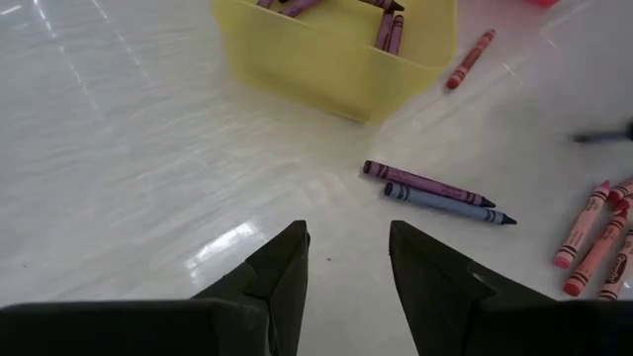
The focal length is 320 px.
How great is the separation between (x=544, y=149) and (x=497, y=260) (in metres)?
0.11

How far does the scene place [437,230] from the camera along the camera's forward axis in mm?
200

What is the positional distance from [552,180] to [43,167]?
325 mm

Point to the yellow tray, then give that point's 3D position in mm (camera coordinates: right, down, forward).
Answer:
[326, 69], at (4, -63, 180)

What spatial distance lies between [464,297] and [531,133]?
0.24 m

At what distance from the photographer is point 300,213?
0.18 metres

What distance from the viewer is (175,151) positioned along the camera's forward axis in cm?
17.9

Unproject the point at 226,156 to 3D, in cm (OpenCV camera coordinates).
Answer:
(-5.4, -1.4, 18.5)

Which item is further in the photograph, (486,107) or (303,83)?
(486,107)

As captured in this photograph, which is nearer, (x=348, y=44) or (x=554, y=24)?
(x=348, y=44)

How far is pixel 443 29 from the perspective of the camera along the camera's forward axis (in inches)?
7.28

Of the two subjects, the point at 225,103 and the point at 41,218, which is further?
the point at 225,103

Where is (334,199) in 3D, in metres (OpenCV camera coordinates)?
(0.009, 0.011, 0.191)

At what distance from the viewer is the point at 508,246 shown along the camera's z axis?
20.7 cm

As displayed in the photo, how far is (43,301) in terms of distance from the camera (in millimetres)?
141

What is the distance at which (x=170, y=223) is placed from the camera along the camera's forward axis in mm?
165

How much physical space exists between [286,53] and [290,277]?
138 millimetres

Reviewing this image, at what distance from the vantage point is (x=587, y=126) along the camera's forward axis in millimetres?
270
